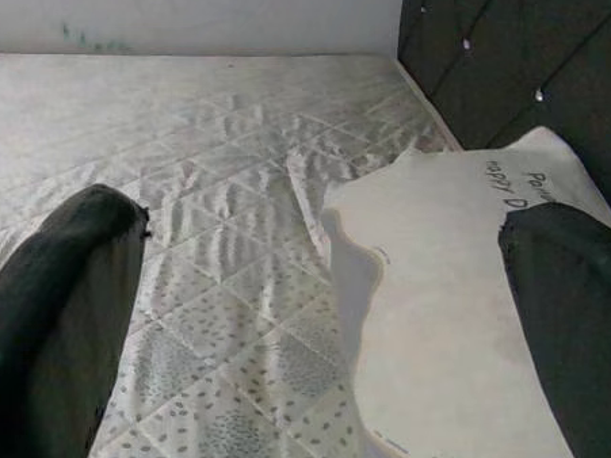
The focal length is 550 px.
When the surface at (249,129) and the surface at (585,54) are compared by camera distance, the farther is the surface at (249,129).
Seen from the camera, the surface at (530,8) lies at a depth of 771 millimetres.
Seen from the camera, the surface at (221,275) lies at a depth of 712 millimetres.
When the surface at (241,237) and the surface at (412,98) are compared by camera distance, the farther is the surface at (412,98).
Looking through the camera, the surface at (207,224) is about 798 millimetres away.
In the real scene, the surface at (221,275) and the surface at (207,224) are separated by 115 millimetres, point to point.
